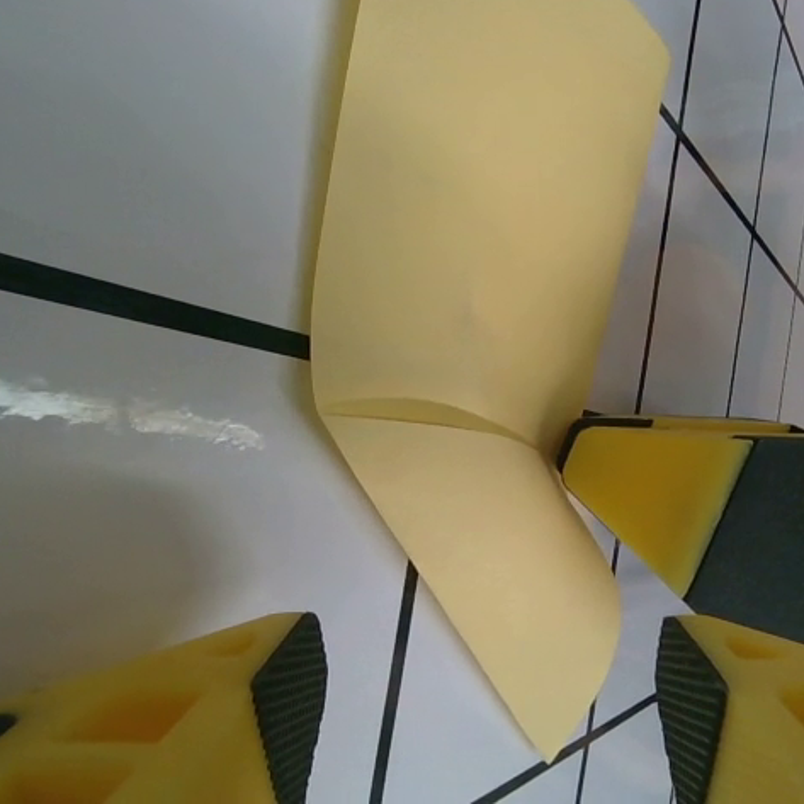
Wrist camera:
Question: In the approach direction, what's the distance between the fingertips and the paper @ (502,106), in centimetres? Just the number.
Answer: 8.7

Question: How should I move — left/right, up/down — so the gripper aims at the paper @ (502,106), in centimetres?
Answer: right by 0.3 and up by 6.5

